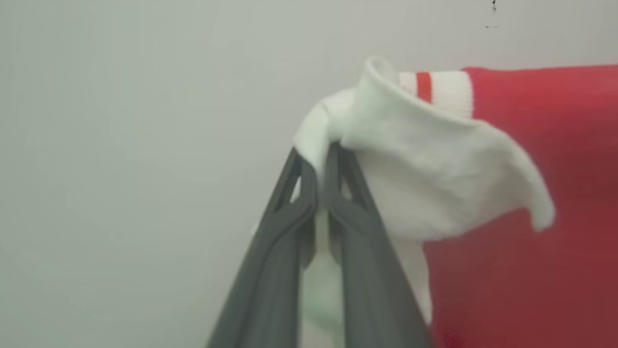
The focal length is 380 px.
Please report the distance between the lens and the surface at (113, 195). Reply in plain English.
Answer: It's 0.333 meters away.
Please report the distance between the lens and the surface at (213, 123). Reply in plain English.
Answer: It's 0.318 meters away.
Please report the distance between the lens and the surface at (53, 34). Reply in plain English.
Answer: It's 0.301 meters away.
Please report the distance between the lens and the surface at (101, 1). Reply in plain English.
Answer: It's 0.295 meters away.
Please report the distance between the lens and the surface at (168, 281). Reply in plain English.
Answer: It's 0.352 meters away.
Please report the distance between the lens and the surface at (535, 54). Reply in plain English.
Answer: It's 0.303 meters away.
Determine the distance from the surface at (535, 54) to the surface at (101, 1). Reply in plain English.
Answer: About 0.365 meters apart.
